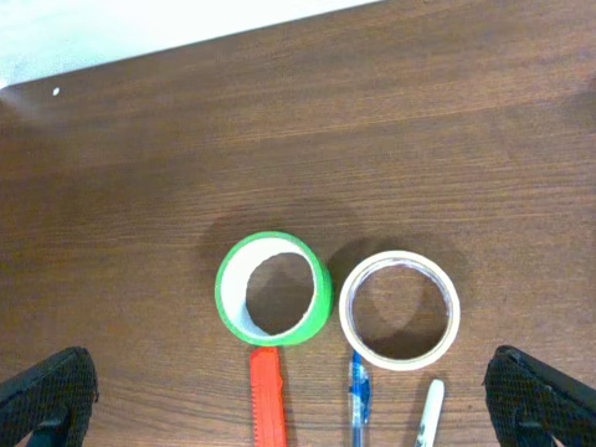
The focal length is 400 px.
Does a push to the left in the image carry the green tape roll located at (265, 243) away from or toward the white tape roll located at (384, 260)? away from
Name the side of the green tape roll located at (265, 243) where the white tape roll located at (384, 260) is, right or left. right
